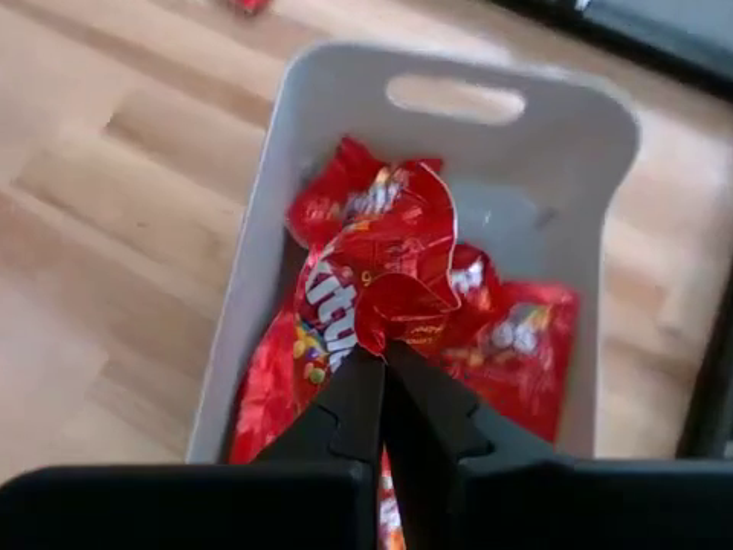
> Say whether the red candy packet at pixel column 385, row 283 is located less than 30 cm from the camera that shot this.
yes
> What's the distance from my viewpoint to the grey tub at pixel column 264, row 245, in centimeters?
19.0 cm
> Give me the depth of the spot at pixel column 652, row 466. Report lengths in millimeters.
36 mm
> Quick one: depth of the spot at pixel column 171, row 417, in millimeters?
223 mm
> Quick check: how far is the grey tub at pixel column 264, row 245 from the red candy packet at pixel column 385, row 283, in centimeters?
5.0 cm
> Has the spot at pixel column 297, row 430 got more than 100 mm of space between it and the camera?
no
